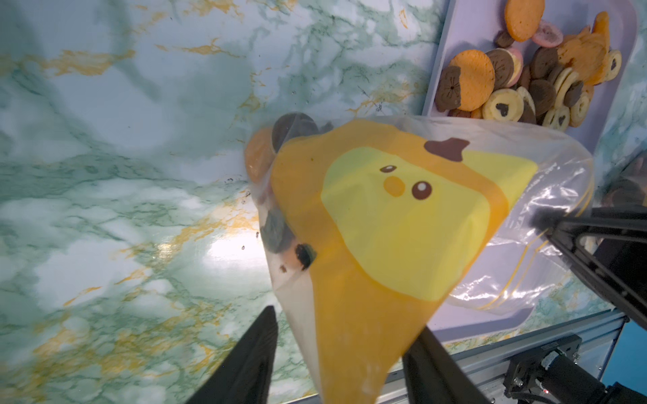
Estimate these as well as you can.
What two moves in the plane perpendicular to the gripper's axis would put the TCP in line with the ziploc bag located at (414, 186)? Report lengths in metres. Right 0.028 m and up 0.053 m.
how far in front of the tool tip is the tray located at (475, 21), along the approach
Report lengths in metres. 0.167 m.
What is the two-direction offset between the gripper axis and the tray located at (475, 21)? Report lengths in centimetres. Right 11.8 cm and up 12.0 cm.
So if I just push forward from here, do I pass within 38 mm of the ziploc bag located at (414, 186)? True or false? False.
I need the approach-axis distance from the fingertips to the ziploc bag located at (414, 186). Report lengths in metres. 0.009 m.
